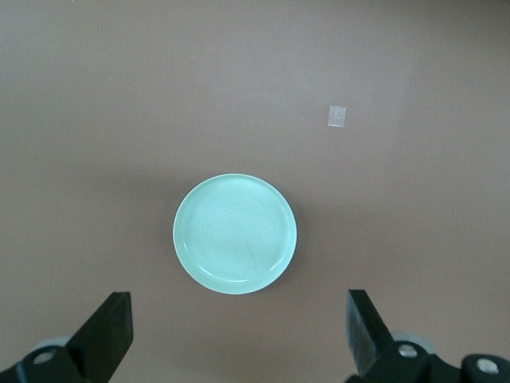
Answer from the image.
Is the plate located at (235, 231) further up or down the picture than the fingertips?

The plate located at (235, 231) is further up in the picture.

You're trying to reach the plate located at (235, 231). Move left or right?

My answer: left.

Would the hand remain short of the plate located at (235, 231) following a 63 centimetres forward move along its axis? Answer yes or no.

no

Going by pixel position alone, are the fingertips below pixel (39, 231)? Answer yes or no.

Yes.

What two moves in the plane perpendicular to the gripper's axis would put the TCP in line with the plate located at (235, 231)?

It's 3.2 centimetres left and 8.1 centimetres down.

